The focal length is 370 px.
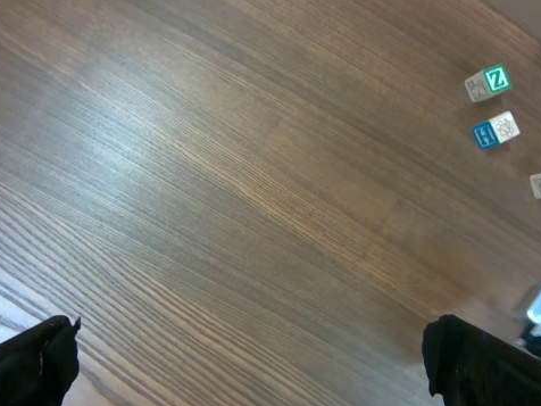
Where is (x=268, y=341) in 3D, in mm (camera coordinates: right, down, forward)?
(-2, 146, 389)

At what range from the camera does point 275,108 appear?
420mm

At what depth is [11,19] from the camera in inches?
14.96

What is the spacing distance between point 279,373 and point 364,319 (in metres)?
0.110

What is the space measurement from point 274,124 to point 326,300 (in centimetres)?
20.3

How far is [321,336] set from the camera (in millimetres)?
399

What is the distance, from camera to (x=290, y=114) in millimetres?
422

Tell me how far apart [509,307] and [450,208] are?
0.136 m

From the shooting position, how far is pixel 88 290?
36.4 centimetres

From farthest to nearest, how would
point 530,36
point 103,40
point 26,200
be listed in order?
point 530,36, point 103,40, point 26,200

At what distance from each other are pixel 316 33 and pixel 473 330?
1.390 ft

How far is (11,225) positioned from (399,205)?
16.37 inches

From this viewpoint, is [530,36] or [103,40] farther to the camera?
[530,36]

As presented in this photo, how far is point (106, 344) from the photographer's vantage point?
14.23 inches

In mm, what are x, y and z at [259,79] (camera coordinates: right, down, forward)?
(-13, -141, 421)

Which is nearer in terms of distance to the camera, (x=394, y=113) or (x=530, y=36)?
(x=394, y=113)

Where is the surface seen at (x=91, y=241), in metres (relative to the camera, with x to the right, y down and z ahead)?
(-0.183, 0.039, 0.369)

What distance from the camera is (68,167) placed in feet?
1.224

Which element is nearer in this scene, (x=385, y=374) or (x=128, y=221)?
(x=128, y=221)

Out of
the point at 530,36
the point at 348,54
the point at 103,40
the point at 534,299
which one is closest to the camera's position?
the point at 534,299

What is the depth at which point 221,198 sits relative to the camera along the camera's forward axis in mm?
396

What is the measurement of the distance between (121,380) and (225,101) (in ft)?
1.019

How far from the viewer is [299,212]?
410mm
